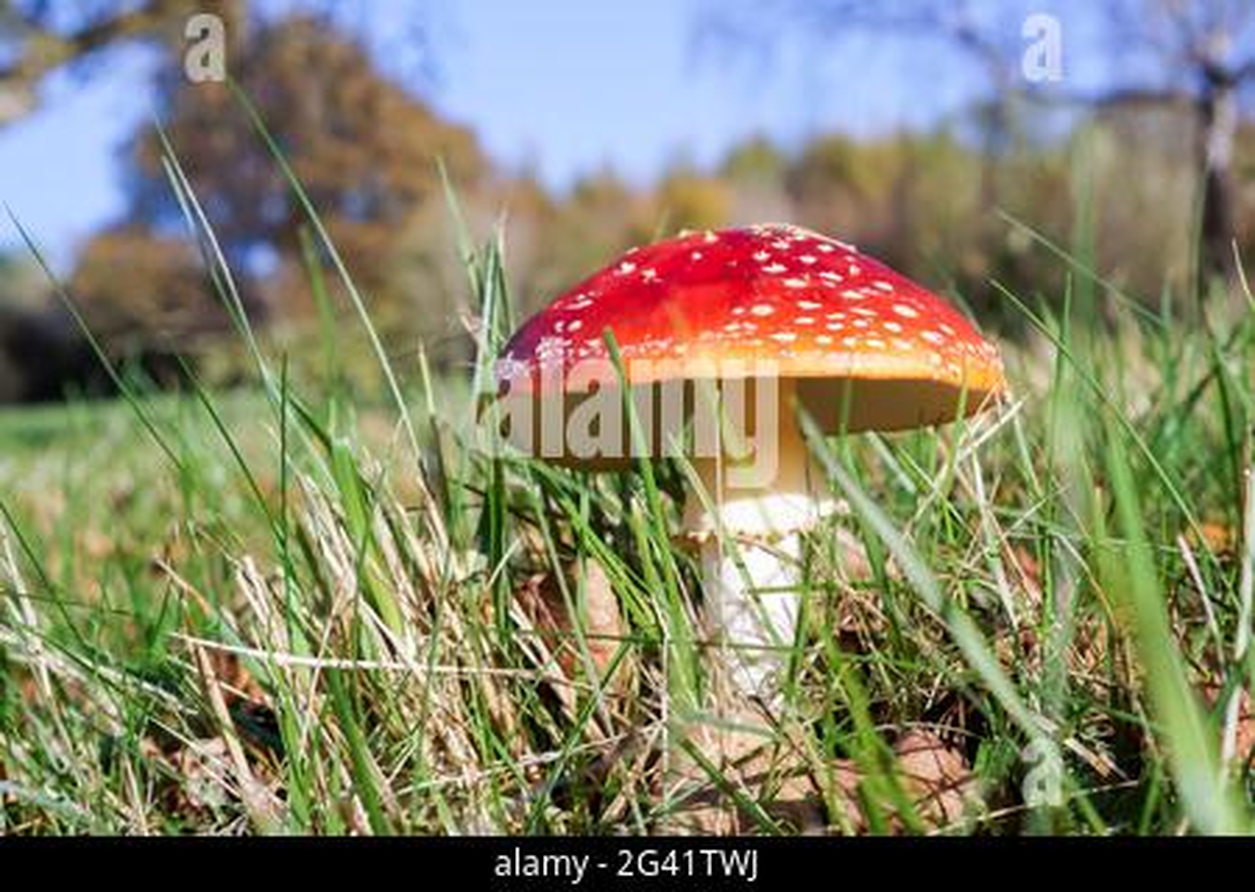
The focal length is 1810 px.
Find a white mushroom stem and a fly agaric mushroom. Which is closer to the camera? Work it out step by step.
White mushroom stem: pixel (754, 556), depth ≈ 48.1 cm
Fly agaric mushroom: pixel (754, 347), depth ≈ 40.1 cm
Comparison: 40.1 < 48.1
Closer: fly agaric mushroom
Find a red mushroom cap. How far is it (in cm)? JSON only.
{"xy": [765, 324], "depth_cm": 40.5}
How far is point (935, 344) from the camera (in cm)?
41.1
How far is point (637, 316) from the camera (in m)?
0.412
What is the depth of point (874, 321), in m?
0.409
